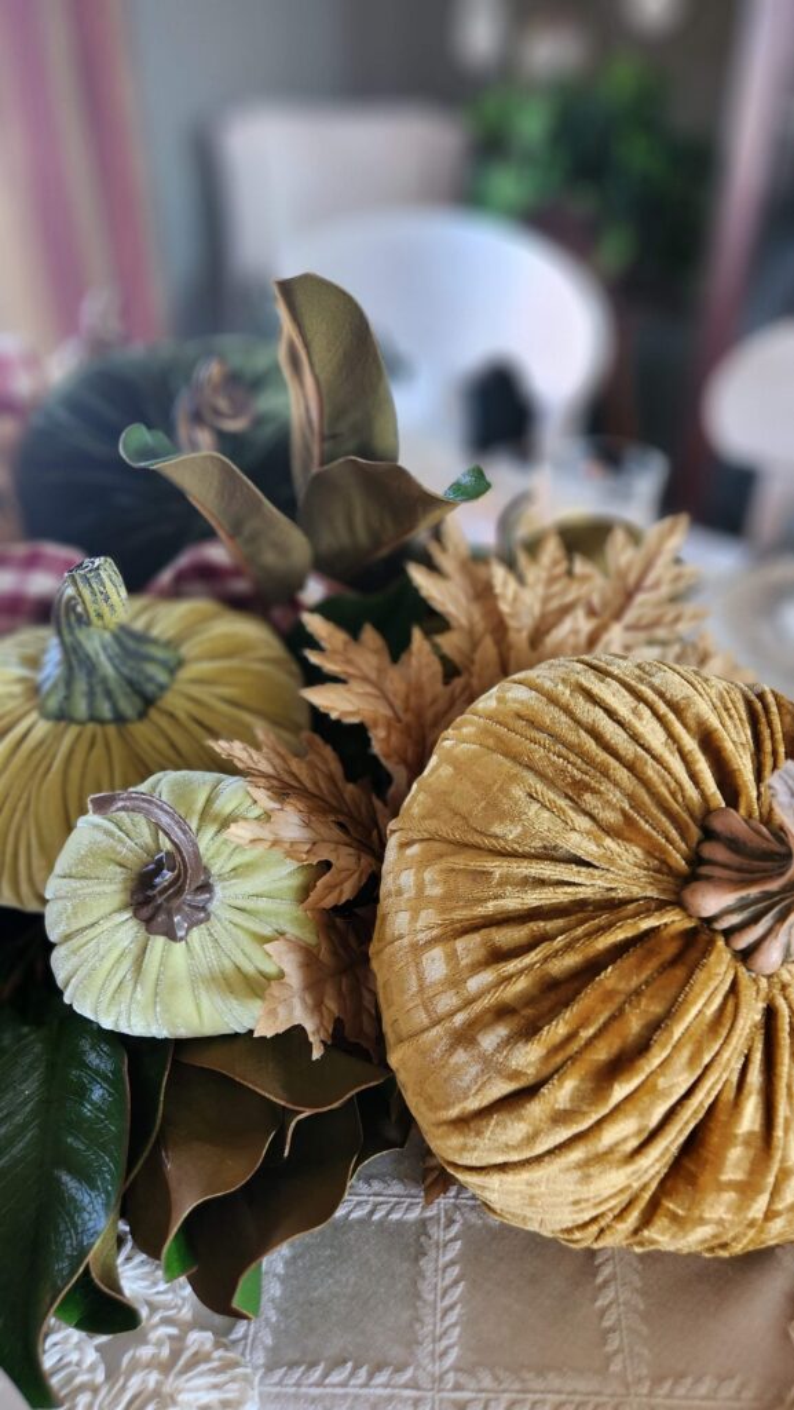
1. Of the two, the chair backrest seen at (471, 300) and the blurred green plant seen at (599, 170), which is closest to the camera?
The chair backrest.
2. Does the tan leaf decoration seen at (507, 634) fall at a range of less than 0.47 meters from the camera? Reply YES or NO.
NO.
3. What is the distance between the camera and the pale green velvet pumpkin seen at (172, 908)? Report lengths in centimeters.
51 centimeters.
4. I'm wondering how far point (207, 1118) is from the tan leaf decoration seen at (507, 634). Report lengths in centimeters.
24 centimeters.
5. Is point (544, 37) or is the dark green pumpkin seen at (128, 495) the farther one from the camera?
Point (544, 37).
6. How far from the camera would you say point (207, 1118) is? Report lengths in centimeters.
54 centimeters.
